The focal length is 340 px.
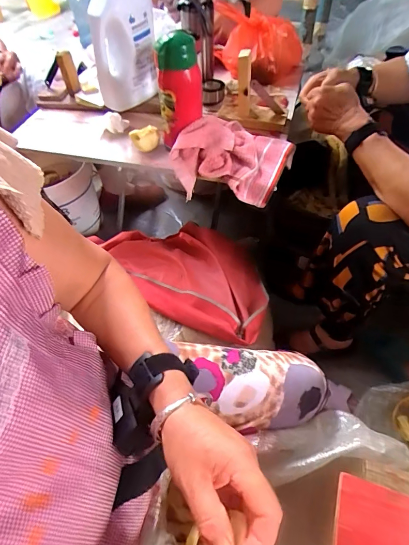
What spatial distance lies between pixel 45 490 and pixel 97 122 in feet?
2.376

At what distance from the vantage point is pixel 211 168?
0.620 metres

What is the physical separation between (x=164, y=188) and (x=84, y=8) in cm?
178.5

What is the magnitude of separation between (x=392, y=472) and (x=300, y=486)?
0.168 m

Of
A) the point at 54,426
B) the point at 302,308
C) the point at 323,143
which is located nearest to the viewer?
the point at 54,426

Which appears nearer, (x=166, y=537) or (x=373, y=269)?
(x=166, y=537)

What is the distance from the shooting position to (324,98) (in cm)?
61.3

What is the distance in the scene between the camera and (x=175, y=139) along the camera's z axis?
0.624 metres

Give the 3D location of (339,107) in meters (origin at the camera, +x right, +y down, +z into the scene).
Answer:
(0.239, -0.294, 0.606)

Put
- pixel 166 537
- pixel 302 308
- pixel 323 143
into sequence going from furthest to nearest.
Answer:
1. pixel 302 308
2. pixel 323 143
3. pixel 166 537

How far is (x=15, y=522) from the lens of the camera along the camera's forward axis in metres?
0.241

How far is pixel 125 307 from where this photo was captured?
37.2 centimetres

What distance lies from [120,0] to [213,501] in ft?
2.793

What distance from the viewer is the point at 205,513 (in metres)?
0.259

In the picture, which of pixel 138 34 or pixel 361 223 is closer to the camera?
pixel 361 223

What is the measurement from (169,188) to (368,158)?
0.882 m

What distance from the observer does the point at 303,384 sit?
46.1 cm

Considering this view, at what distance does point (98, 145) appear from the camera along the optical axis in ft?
2.517

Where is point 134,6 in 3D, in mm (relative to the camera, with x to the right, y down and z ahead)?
(-142, -541, 668)

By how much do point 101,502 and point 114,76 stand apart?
0.778 metres

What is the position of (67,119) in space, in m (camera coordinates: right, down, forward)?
(-0.335, -0.376, 0.809)

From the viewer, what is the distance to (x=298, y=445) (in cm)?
45.0

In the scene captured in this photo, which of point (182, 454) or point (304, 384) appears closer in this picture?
point (182, 454)
